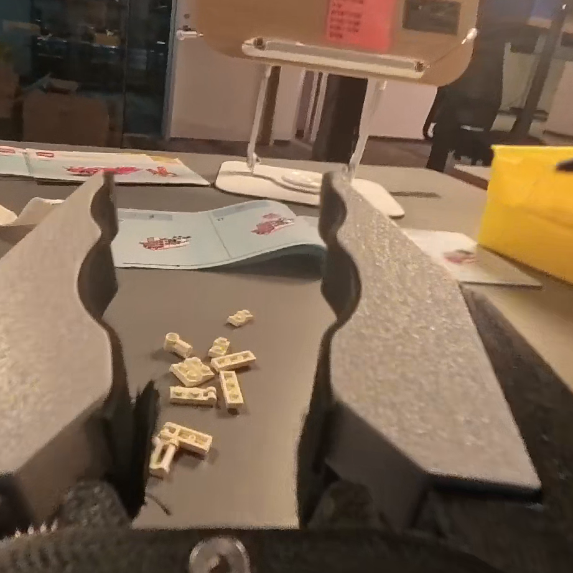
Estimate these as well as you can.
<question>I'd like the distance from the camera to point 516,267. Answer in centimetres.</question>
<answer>approx. 51.1 centimeters</answer>
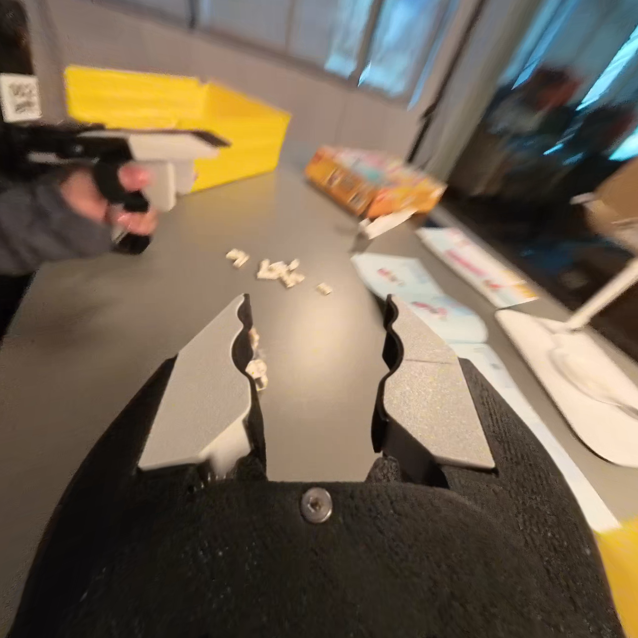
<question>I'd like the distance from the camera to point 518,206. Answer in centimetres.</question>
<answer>approx. 367.5 centimeters</answer>
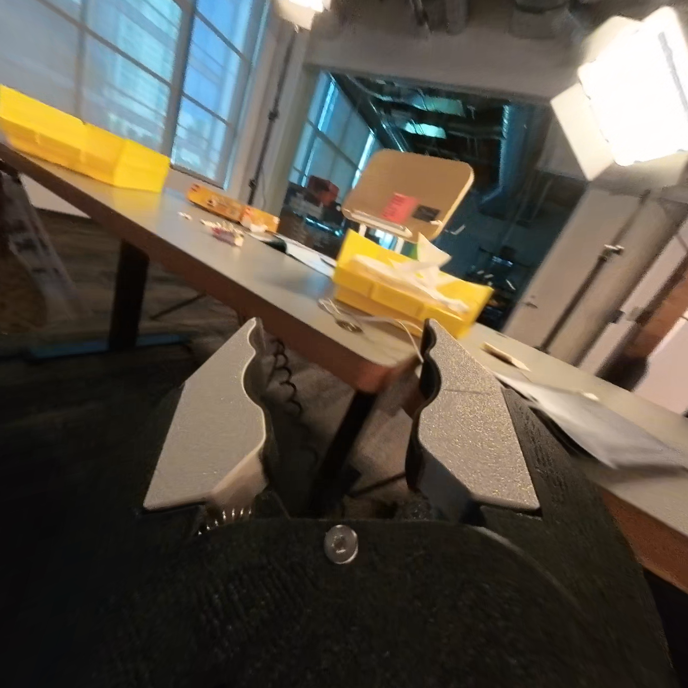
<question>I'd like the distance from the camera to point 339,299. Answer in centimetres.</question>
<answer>approx. 44.1 centimeters</answer>
